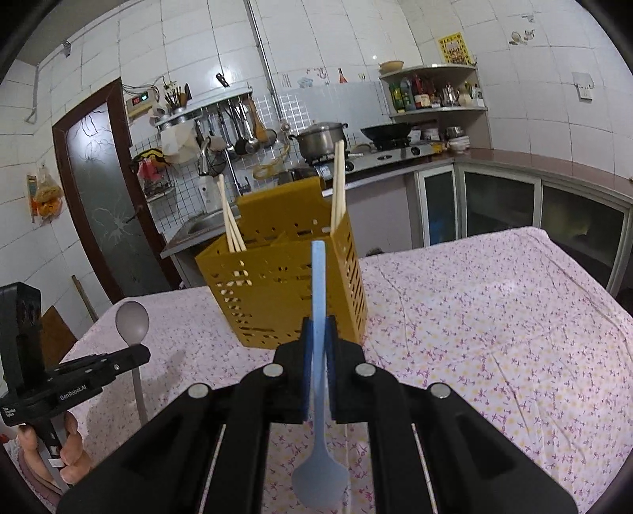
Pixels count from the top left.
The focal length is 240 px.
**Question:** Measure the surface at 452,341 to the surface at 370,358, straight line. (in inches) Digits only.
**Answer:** 3.2

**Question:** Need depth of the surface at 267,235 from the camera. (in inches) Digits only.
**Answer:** 11.0

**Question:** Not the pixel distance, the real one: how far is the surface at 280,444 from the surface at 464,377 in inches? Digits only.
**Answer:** 6.4

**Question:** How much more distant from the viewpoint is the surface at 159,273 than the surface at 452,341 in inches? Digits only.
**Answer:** 46.4

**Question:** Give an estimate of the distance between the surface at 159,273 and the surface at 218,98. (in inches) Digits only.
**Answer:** 45.2

